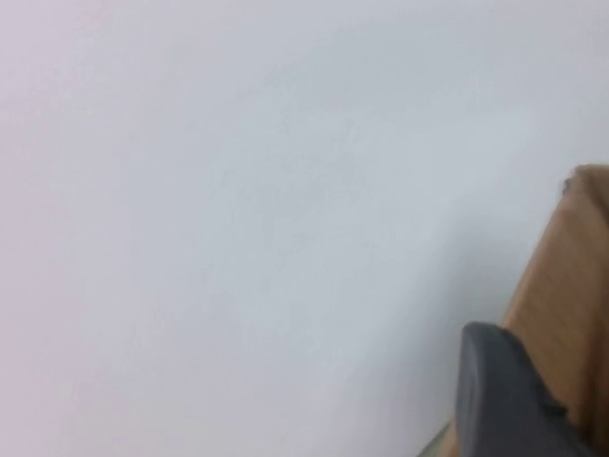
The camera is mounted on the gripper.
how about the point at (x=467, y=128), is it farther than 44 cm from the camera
nope
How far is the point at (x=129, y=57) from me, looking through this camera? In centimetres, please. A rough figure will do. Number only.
22
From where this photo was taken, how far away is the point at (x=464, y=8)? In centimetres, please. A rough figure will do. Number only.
27
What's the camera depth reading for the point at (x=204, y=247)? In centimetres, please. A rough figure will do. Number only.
26
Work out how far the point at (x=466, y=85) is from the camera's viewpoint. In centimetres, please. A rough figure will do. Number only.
29
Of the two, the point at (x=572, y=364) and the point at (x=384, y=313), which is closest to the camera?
point at (x=572, y=364)
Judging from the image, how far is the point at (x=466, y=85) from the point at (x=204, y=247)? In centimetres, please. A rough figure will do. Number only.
13
